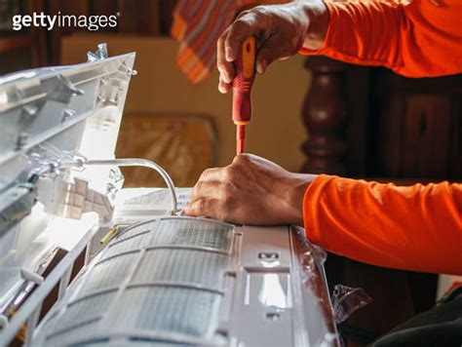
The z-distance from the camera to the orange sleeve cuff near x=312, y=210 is 1.22 metres.
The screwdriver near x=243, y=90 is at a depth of 1.34 metres.
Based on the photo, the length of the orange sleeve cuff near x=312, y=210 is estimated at 0.09 metres.
